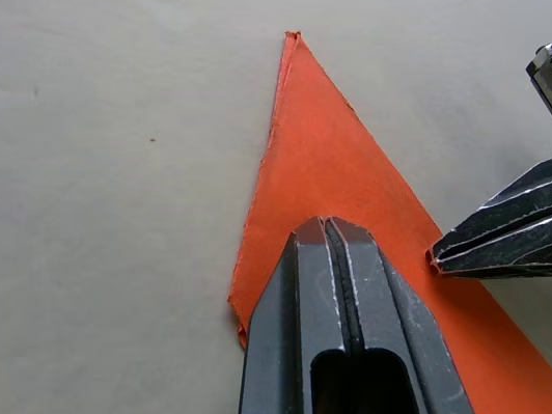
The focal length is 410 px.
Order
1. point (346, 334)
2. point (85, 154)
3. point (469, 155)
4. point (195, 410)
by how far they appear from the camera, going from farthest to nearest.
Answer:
1. point (469, 155)
2. point (85, 154)
3. point (195, 410)
4. point (346, 334)

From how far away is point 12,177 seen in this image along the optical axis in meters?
0.096

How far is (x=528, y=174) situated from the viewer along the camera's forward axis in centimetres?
11.7

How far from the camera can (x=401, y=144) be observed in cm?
15.2

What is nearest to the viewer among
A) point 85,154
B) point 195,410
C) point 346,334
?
point 346,334

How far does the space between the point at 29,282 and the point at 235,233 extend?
0.152 ft

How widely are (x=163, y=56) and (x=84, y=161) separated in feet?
0.160

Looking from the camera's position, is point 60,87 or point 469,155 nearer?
point 60,87

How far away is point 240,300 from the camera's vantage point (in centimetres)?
9.9

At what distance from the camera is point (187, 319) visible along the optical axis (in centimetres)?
9.3

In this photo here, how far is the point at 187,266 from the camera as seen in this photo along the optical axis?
0.324 ft

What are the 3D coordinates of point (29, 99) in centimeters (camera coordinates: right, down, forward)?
(-6.4, -2.8, 10.8)

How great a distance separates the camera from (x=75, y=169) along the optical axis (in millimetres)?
102

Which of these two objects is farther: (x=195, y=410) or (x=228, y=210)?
(x=228, y=210)

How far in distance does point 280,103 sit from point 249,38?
0.112ft

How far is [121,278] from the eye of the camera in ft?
0.303

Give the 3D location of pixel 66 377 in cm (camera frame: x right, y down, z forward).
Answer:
(-4.1, 3.3, 8.1)

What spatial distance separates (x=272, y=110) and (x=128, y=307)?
0.077m

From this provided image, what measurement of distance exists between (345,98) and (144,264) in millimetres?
97

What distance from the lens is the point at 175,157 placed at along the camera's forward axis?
0.114 meters

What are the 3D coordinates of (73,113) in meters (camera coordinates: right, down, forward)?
(-0.054, -0.025, 0.110)
